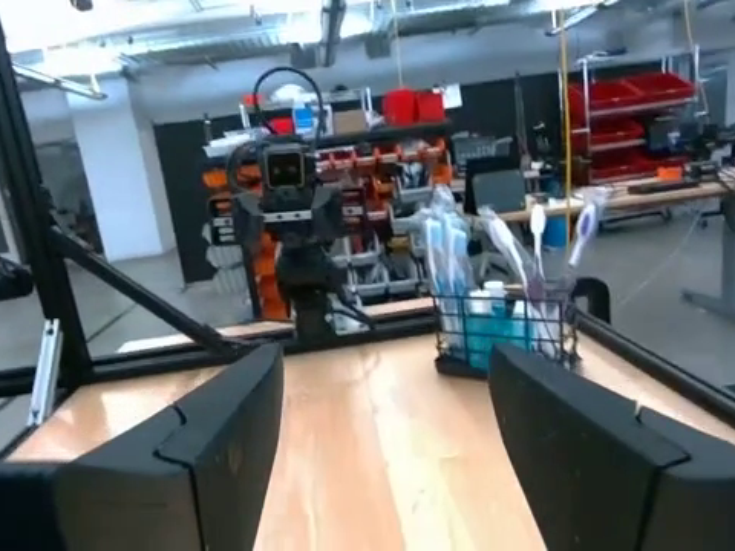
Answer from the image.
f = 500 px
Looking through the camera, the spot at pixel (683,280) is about 347.2 centimetres away.
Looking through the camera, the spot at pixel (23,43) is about 423.4 centimetres away.
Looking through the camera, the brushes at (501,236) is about 52.2 centimetres away.
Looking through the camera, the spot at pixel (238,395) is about 7.6 centimetres away.
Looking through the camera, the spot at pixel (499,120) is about 489.8 centimetres away.
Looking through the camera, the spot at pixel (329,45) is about 461.5 centimetres away.
